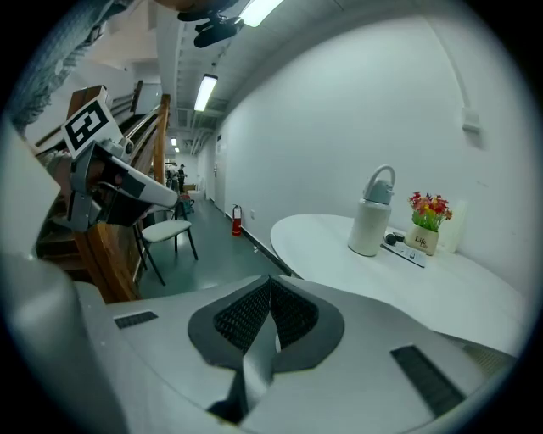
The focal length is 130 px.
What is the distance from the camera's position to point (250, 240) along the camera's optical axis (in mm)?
1759

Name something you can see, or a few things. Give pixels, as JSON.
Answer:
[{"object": "power strip", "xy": [405, 252]}, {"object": "ceiling lamp", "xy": [205, 91]}]

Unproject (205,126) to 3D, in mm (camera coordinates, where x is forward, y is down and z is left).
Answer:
(3157, -2658, 1979)

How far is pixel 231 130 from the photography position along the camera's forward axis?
2096 millimetres

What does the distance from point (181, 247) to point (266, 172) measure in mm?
1365

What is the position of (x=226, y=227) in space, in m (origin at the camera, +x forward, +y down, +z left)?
(2.137, 0.215, 0.786)

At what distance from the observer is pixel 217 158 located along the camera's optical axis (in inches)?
113.65

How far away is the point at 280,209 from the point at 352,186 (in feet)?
2.202

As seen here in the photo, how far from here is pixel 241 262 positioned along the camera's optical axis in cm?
131.9

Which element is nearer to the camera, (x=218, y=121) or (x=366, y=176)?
(x=366, y=176)

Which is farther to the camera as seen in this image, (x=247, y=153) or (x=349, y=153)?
(x=247, y=153)

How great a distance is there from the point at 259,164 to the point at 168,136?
4.752 m

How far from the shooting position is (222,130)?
252.6 centimetres

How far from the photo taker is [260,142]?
4.394 ft

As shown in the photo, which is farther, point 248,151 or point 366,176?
point 248,151

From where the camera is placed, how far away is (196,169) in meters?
4.600

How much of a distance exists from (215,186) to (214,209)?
0.630 metres

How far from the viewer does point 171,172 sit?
12.994 feet
